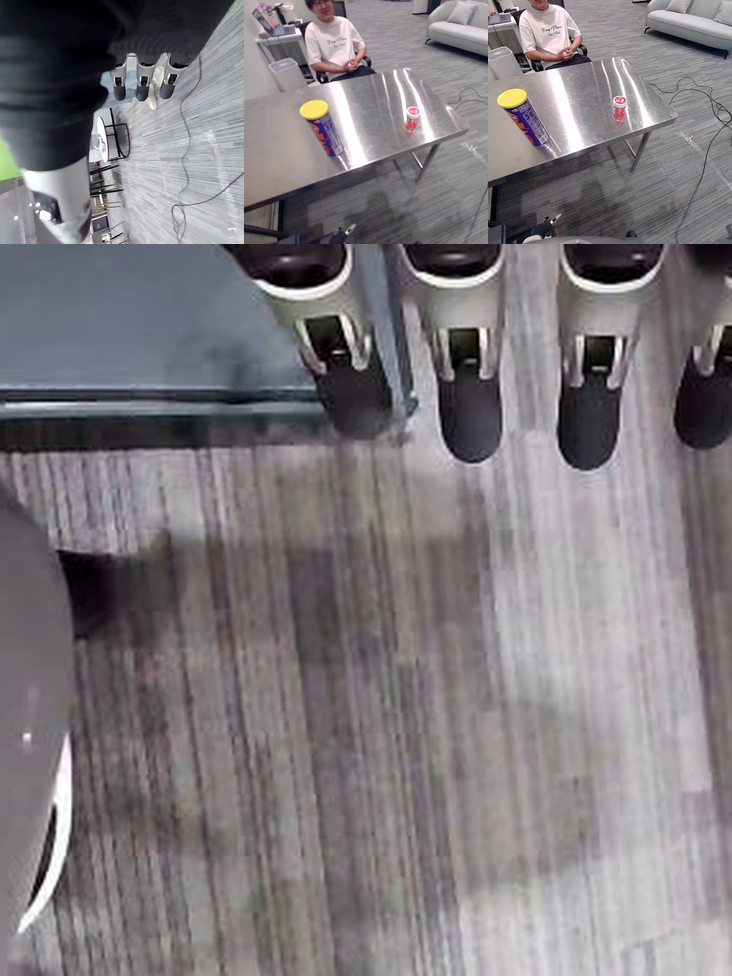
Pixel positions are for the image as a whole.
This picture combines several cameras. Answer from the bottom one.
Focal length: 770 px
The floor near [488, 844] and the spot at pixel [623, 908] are fourteen centimetres apart.
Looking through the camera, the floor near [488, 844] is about sixty-two centimetres away.
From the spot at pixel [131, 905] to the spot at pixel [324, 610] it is twenty-four centimetres.
